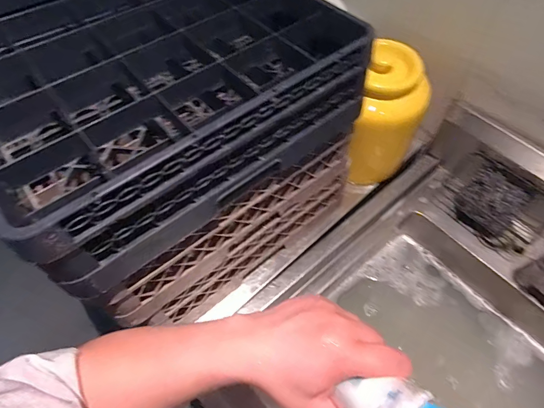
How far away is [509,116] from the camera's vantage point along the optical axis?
2.370 ft

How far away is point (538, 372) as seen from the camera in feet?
2.425

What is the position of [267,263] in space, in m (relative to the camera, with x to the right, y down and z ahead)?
(-0.008, 0.120, 0.760)

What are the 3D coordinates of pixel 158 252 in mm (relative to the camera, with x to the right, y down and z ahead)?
(-142, 61, 471)

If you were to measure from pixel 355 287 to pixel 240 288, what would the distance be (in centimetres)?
28.0

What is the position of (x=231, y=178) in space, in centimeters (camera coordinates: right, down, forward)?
(-5.1, -3.4, 47.0)

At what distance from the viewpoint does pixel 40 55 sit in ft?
1.733

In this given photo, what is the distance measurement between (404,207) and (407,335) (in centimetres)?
28.3

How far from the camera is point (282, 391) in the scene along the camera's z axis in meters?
0.322

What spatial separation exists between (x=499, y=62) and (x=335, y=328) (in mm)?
661

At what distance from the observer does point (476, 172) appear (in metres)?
0.805

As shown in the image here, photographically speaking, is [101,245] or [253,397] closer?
[101,245]

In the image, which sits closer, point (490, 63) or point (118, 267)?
point (118, 267)

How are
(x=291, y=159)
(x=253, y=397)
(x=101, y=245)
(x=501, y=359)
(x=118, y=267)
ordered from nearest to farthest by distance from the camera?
(x=101, y=245)
(x=118, y=267)
(x=291, y=159)
(x=253, y=397)
(x=501, y=359)

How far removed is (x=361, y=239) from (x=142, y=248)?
48.4cm

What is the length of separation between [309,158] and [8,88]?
0.450m

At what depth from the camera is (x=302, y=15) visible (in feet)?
1.836

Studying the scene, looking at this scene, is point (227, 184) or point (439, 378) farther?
point (439, 378)

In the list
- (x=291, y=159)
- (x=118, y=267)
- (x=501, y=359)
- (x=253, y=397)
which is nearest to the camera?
(x=118, y=267)

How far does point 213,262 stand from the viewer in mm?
605

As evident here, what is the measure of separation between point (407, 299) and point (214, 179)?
590mm

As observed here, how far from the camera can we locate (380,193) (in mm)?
853

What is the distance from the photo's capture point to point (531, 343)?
77.2 centimetres
